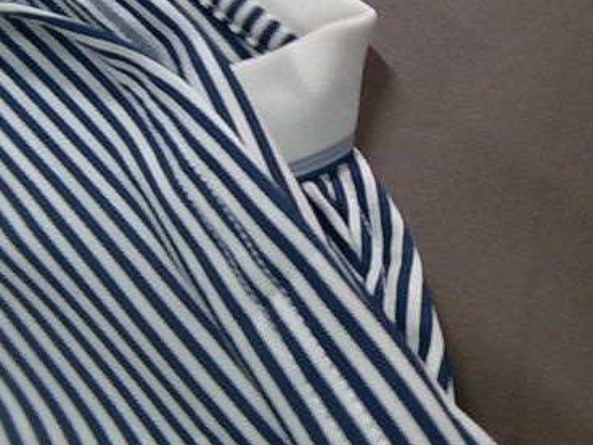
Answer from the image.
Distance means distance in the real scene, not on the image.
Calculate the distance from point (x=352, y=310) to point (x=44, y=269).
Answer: 0.093 metres
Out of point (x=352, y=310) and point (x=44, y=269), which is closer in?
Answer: point (x=352, y=310)
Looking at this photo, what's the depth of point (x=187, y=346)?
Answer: 0.205 metres
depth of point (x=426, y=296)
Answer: 0.202 metres
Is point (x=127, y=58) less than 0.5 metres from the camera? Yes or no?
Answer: yes
